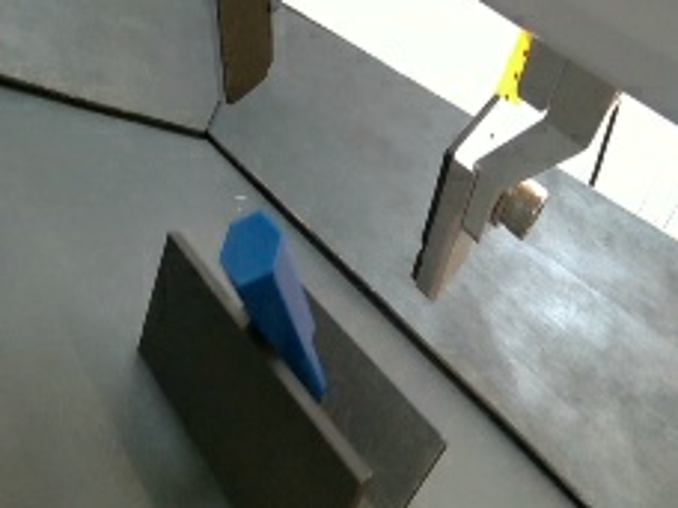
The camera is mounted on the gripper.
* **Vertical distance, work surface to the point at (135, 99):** 0.017 m
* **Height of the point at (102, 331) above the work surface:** 0.000 m
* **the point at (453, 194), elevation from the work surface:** 0.121 m
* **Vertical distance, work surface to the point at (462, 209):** 0.119 m
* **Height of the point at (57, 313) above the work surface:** 0.000 m
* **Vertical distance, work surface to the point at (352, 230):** 0.027 m
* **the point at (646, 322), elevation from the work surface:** 0.094 m
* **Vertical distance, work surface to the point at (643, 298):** 0.104 m
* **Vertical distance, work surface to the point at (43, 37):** 0.036 m
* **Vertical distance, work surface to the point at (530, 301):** 0.064 m
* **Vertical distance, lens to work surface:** 0.131 m
